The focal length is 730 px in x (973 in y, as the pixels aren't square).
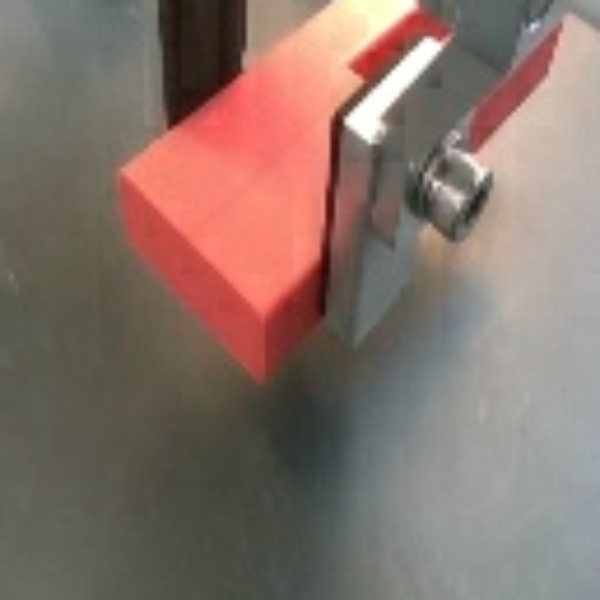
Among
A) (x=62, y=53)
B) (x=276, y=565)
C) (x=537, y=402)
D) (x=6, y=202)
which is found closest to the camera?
(x=276, y=565)

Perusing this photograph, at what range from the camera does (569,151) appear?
0.717 feet

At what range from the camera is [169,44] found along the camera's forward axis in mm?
147

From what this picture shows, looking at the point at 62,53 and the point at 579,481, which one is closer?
the point at 579,481

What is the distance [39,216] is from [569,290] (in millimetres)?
140

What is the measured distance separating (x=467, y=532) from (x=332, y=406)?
0.118ft

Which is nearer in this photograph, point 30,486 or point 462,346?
point 30,486

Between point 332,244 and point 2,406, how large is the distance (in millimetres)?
84

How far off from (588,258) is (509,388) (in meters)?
0.04

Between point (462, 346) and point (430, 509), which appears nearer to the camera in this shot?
point (430, 509)

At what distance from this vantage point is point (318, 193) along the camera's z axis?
14.7cm

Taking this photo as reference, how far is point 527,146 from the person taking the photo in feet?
0.72

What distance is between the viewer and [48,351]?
0.17 meters

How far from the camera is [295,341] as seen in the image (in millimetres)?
142

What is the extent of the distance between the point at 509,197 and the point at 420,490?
7.8cm

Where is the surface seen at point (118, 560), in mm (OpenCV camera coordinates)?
(-37, 40, 145)

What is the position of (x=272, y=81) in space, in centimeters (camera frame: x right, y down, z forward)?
(-0.6, -3.6, 16.4)

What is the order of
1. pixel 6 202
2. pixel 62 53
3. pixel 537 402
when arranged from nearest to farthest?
pixel 537 402 < pixel 6 202 < pixel 62 53

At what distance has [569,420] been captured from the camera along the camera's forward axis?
17.0 cm

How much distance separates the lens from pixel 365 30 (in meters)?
0.18

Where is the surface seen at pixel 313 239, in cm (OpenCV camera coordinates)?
(0.2, -0.9, 14.0)

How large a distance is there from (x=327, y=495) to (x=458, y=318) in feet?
0.17

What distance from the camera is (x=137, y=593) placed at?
0.14 m
